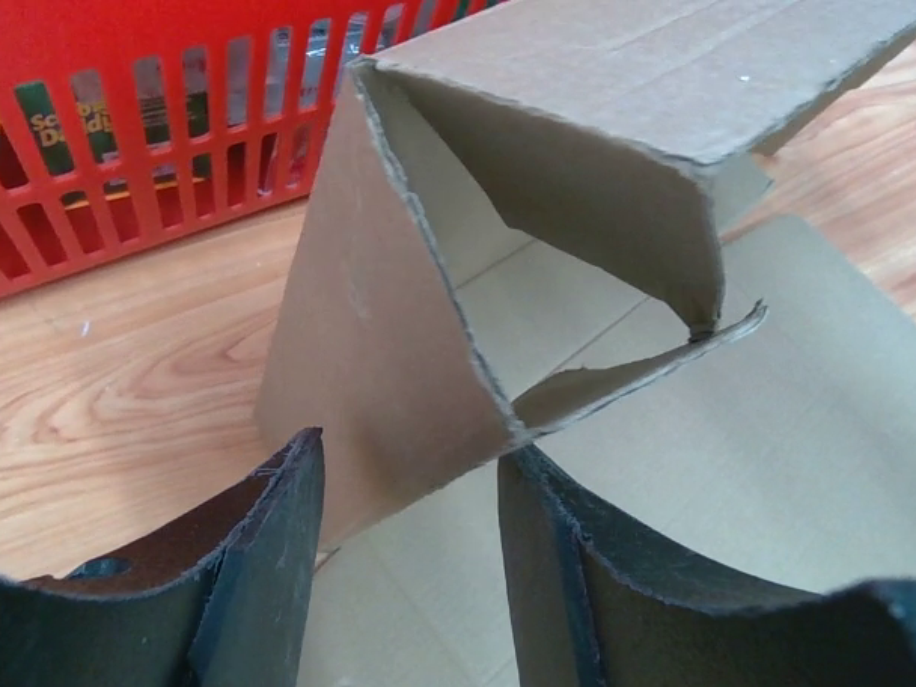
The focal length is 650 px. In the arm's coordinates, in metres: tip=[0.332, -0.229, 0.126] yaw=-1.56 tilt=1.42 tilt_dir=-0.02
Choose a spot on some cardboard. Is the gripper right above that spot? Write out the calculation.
Cardboard: pixel (559, 124)
Spot straight below the gripper: (407, 444)
Gap right in the picture ≈ 0.005 m
Gap up in the picture ≈ 0.012 m
Picture right, in the arm's axes = (cos(yaw), sin(yaw)) = (cos(-1.56), sin(-1.56)) = (0.011, -1.000)
Picture up, in the arm's axes = (-sin(yaw), cos(yaw)) = (1.000, 0.011)
Move = gap right × picture right + gap up × picture up = 0.005 × (0.011, -1.000) + 0.012 × (1.000, 0.011) = (0.012, -0.005) m
Target = tip + move = (0.332, -0.229) + (0.012, -0.005) = (0.344, -0.234) m
Distance to move = √(0.012² + (-0.005)²) = 0.013 m
Lined up (within 0.02 m)? 0.013 < 0.02, so yes
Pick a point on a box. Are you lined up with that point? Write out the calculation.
Box: pixel (523, 305)
Spot straight below the gripper: (407, 444)
Gap right in the picture ≈ 0.078 m
Gap up in the picture ≈ 0.127 m
Picture right, in the arm's axes = (cos(yaw), sin(yaw)) = (cos(-1.56), sin(-1.56)) = (0.011, -1.000)
Picture up, in the arm's axes = (-sin(yaw), cos(yaw)) = (1.000, 0.011)
Move = gap right × picture right + gap up × picture up = 0.078 × (0.011, -1.000) + 0.127 × (1.000, 0.011) = (0.128, -0.077) m
Target = tip + move = (0.332, -0.229) + (0.128, -0.077) = (0.460, -0.306) m
Distance to move = √(0.128² + (-0.077)²) = 0.149 m
Lined up (within 0.02 m)? 0.149 ≥ 0.02, so no
